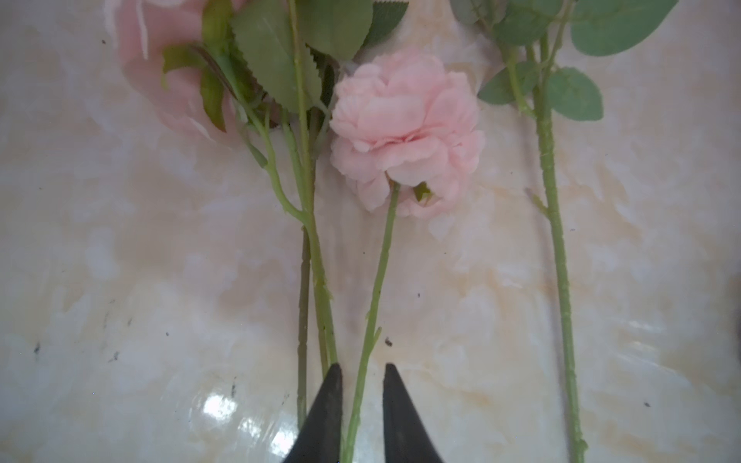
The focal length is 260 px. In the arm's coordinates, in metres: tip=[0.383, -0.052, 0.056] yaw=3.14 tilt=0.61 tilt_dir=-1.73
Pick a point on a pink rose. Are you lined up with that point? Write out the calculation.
Pink rose: at (405, 114)
Going straight down, the gripper lands at: (348, 345)
Gap right in the image ≈ 0.018 m
Gap up in the image ≈ 0.093 m
Image right, in the arm's axes = (cos(yaw), sin(yaw)) = (cos(3.14), sin(3.14)) = (-1.000, 0.002)
Image up, in the arm's axes = (-sin(yaw), cos(yaw)) = (-0.002, -1.000)
Move = gap right × image right + gap up × image up = 0.018 × (-1.000, 0.002) + 0.093 × (-0.002, -1.000) = (-0.018, -0.093) m
Target = tip + move = (0.383, -0.052) + (-0.018, -0.093) = (0.365, -0.145) m
Length of the move = √((-0.018)² + (-0.093)²) = 0.095 m
Lined up (within 0.02 m)? 0.095 ≥ 0.02, so no
